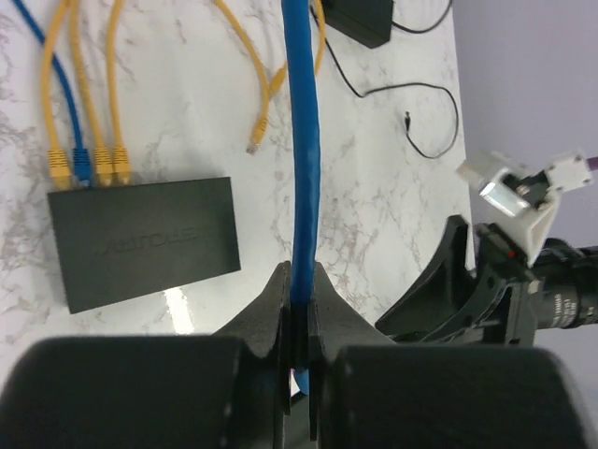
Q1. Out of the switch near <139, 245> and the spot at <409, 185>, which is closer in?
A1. The switch near <139, 245>

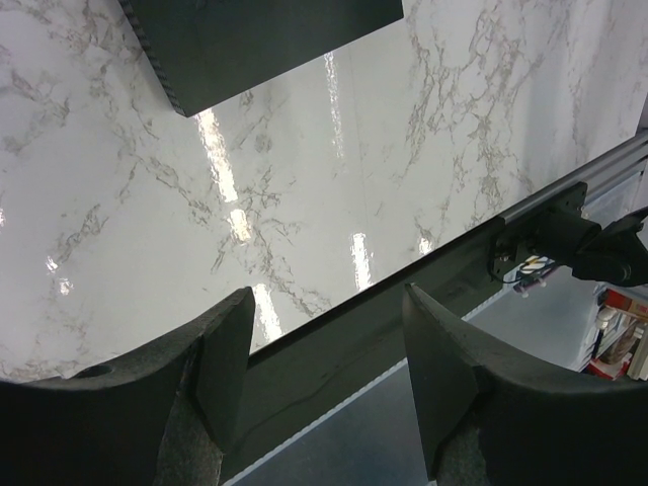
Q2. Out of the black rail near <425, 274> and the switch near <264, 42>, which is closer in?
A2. The switch

